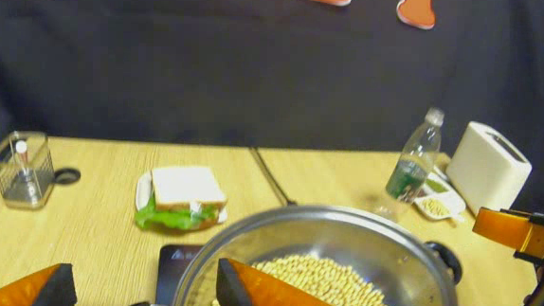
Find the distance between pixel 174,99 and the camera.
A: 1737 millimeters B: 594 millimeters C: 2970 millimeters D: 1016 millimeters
B
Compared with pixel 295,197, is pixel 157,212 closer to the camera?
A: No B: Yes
B
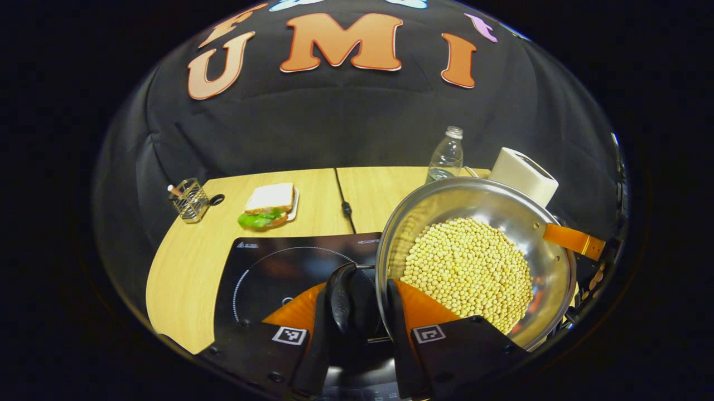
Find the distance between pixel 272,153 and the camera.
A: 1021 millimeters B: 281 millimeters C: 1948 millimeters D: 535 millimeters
D
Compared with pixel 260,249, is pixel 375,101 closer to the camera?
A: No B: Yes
A
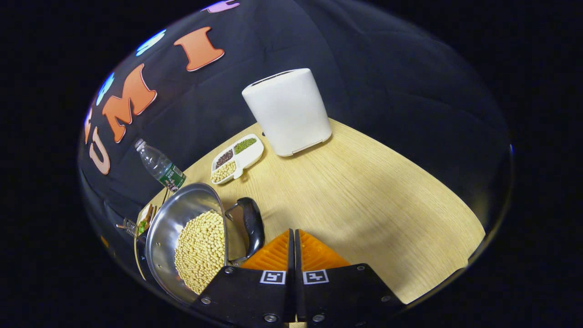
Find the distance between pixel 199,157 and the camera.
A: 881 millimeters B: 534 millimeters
B
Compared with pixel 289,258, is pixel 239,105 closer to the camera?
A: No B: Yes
A
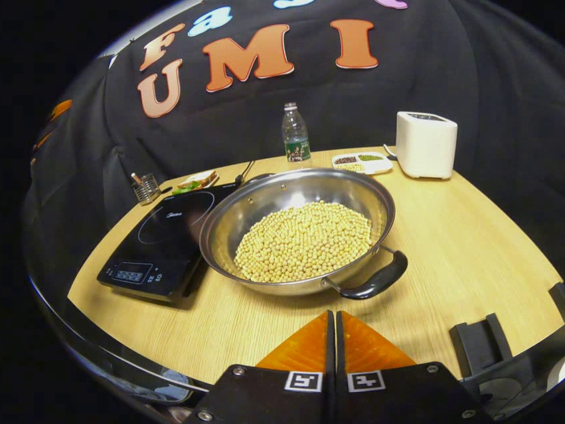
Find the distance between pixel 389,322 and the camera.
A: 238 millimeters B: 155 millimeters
B
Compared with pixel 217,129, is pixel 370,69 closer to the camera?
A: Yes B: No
A
